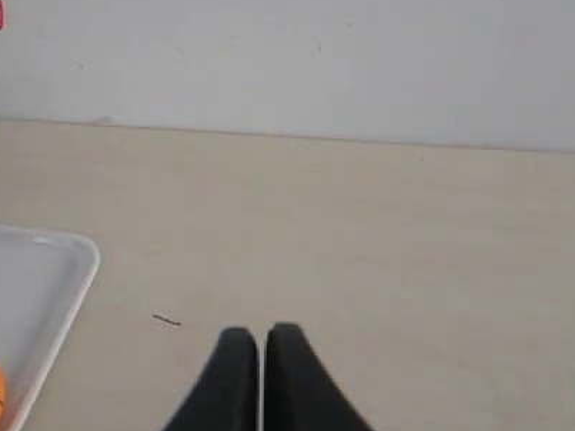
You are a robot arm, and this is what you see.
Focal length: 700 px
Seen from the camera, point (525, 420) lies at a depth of 18.3 inches.
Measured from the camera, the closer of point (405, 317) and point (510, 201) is point (405, 317).
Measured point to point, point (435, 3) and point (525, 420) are 12.9 inches apart.
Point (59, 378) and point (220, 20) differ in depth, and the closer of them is point (59, 378).
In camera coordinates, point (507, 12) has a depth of 22.8 inches.
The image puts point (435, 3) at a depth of 22.8 inches.
